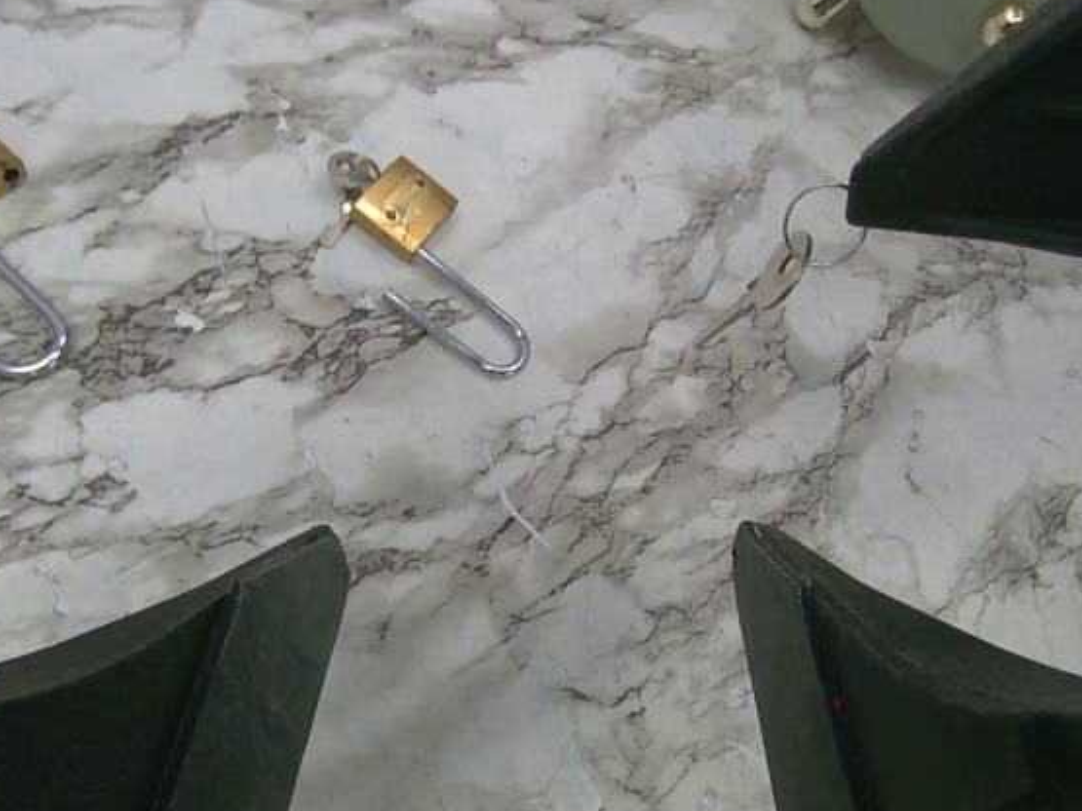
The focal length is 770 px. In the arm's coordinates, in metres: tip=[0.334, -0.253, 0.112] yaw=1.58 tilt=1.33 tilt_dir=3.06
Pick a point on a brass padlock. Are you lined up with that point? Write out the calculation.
Brass padlock: at (408, 203)
Spot straight below the gripper: (435, 635)
Error right in the image ≈ -0.025 m
Error up in the image ≈ 0.143 m
Image right, in the arm's axes = (cos(yaw), sin(yaw)) = (cos(1.58), sin(1.58)) = (-0.009, 1.000)
Image up, in the arm's axes = (-sin(yaw), cos(yaw)) = (-1.000, -0.009)
Move = error right * image right + error up * image up = -0.025 * (-0.009, 1.000) + 0.143 * (-1.000, -0.009) = (-0.143, -0.026) m
Target = tip + move = (0.334, -0.253) + (-0.143, -0.026) = (0.191, -0.279) m
Distance to move = sqrt((-0.143)^2 + (-0.026)^2) = 0.145 m
Lined up (within 0.02 m)? 0.145 >= 0.02, so no
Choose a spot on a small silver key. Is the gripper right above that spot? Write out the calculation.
Small silver key: at (772, 283)
Spot straight below the gripper: (435, 635)
Error right in the image ≈ 0.136 m
Error up in the image ≈ 0.162 m
Image right, in the arm's axes = (cos(yaw), sin(yaw)) = (cos(1.58), sin(1.58)) = (-0.009, 1.000)
Image up, in the arm's axes = (-sin(yaw), cos(yaw)) = (-1.000, -0.009)
Move = error right * image right + error up * image up = 0.136 * (-0.009, 1.000) + 0.162 * (-1.000, -0.009) = (-0.163, 0.135) m
Target = tip + move = (0.334, -0.253) + (-0.163, 0.135) = (0.171, -0.118) m
Distance to move = sqrt((-0.163)^2 + 0.135^2) = 0.212 m
Lined up (within 0.02 m)? 0.212 >= 0.02, so no
